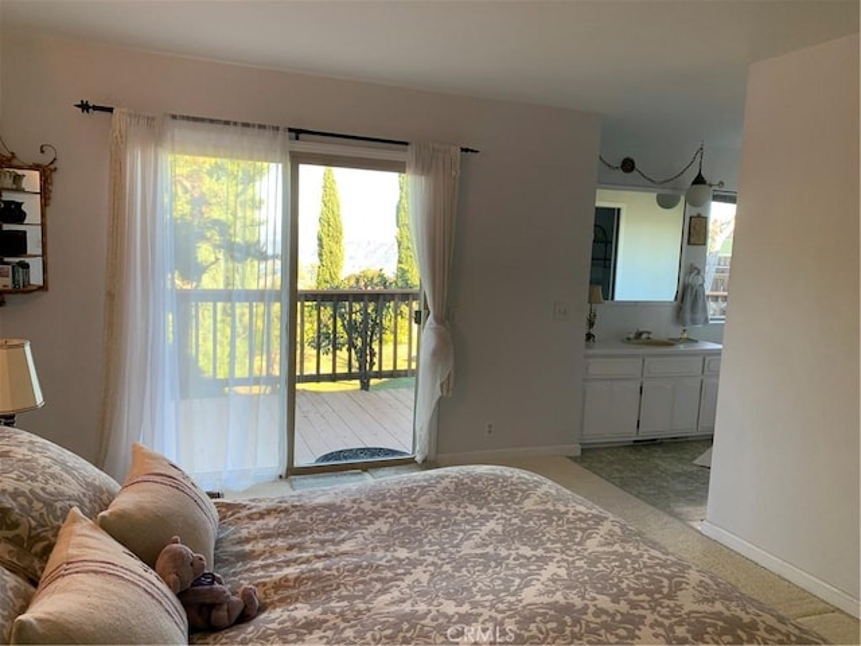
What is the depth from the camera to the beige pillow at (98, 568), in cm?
117.7
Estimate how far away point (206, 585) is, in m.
1.403
